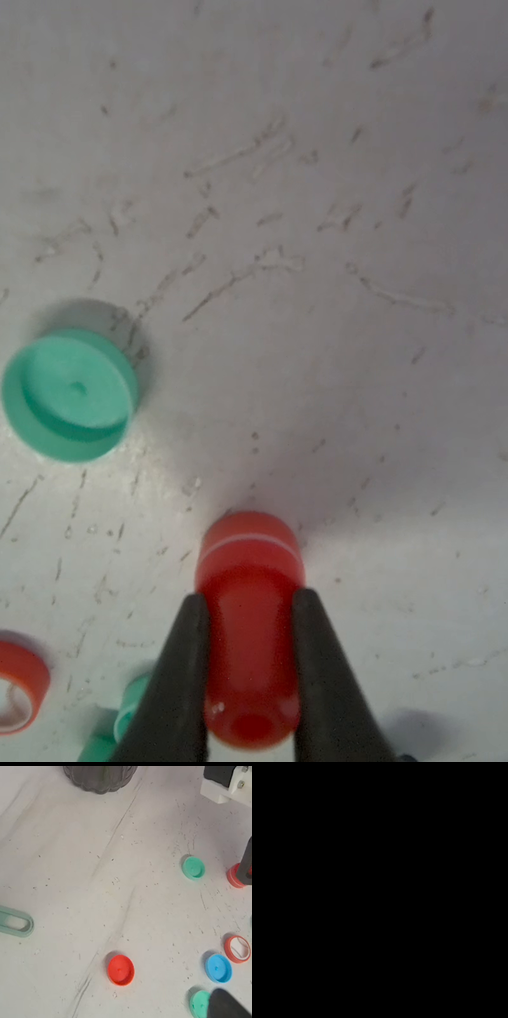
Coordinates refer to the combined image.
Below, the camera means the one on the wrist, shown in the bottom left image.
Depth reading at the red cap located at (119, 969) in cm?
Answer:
31.6 cm
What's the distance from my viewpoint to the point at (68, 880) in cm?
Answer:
33.1 cm
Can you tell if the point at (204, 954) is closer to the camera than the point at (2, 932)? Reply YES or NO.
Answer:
NO
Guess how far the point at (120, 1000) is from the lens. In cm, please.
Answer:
31.0 cm
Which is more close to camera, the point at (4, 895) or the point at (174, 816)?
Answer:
the point at (4, 895)
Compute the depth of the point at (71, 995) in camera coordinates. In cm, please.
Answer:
29.7 cm
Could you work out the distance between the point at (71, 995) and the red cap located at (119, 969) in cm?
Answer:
5.2 cm
